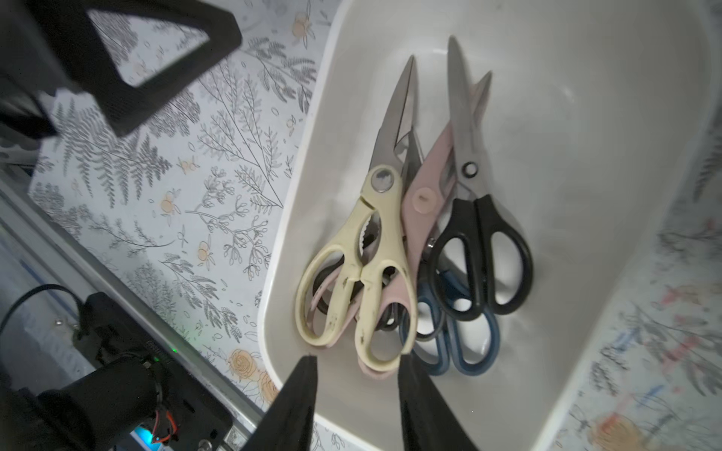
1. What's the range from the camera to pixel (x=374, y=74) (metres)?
0.175 m
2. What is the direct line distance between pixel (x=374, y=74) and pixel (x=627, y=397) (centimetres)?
26.5 cm
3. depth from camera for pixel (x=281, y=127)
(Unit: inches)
8.3 in
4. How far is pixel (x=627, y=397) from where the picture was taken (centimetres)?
16.9 cm
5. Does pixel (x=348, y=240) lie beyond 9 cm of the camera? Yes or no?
Yes
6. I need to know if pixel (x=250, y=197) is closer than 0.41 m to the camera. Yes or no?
Yes
